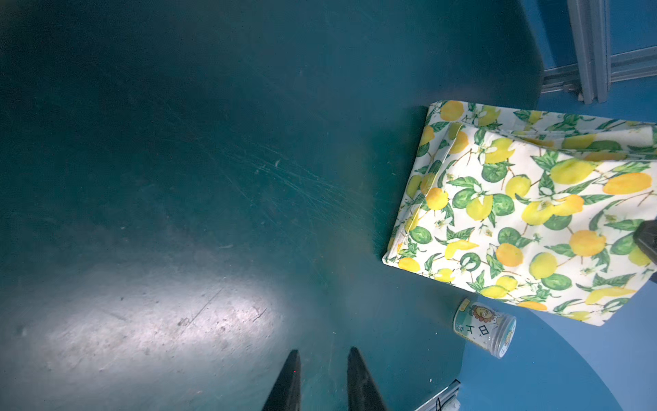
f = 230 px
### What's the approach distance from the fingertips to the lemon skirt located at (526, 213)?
~13cm

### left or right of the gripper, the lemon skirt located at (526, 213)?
Right

